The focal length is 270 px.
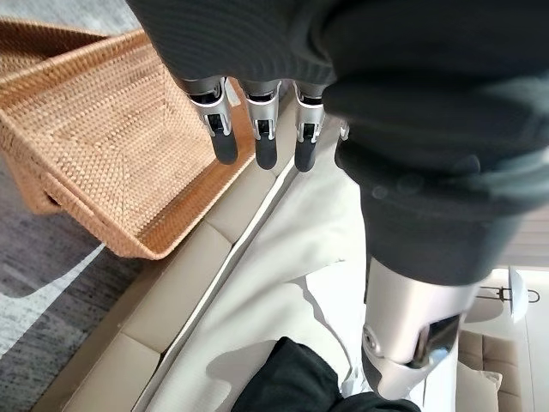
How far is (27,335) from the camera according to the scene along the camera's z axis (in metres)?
0.466

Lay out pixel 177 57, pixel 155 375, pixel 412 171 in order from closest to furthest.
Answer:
pixel 412 171 → pixel 177 57 → pixel 155 375

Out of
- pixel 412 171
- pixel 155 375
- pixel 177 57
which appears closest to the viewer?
pixel 412 171

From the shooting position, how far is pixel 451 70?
0.154 ft

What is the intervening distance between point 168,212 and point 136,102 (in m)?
0.223

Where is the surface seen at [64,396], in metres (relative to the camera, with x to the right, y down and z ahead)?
(-0.295, 0.241, 0.357)

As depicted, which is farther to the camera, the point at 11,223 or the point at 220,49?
the point at 11,223

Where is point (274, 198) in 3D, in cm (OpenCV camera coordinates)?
(-1.8, -5.0, 62.9)

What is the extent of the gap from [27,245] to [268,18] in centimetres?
61.8

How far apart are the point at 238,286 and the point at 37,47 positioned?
1.641 feet

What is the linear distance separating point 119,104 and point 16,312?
0.414 m

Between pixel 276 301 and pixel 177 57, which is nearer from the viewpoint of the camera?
pixel 177 57

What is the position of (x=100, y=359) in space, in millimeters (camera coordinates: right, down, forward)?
(-256, 198, 375)

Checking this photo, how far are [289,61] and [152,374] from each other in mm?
467

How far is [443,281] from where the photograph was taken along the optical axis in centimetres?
6.5

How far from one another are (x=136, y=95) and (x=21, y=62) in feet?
0.555

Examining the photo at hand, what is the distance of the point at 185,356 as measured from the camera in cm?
40.3

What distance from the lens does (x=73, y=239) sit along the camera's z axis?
20.73 inches

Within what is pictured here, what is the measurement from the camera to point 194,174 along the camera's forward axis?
616 millimetres

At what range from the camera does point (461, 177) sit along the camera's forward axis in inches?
2.11

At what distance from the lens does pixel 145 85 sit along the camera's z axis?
1.760 ft

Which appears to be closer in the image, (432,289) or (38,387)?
(432,289)

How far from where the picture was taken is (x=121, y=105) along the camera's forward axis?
19.98 inches
